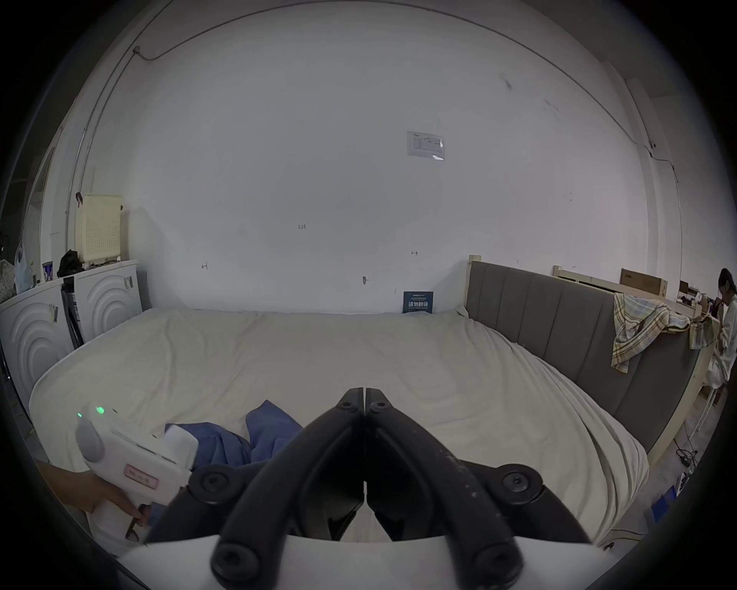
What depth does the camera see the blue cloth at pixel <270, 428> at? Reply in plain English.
It's 36.4 centimetres away.
